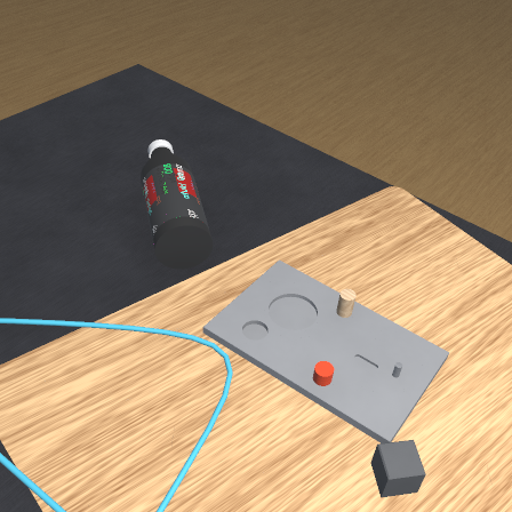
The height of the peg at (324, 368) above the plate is 0.6 inches.
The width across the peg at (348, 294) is 0.6 inches.
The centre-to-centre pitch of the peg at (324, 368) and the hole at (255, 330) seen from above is 3.3 inches.
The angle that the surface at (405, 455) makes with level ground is 0 degrees.
